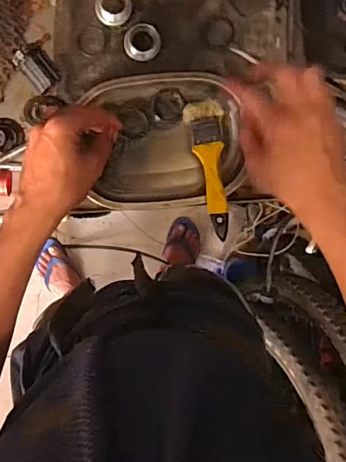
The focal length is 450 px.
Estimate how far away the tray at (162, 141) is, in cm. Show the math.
Endpoints: (79, 102), (236, 103)
Actual size ≈ 19.3 cm
Size in pixels = √((236 - 79)² + (103 - 102)²) = 157 px
Distance = focal length · actual size / size in pixels = 450 · 19.3 / 157 = 55.3 cm
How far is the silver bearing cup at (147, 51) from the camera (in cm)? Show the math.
Endpoints: (142, 23), (142, 62)
Actual size ≈ 4.8 cm
Size in pixels = 62 - 23 = 39 px
Distance = focal length · actual size / size in pixels = 450 · 4.8 / 39 = 55.4 cm
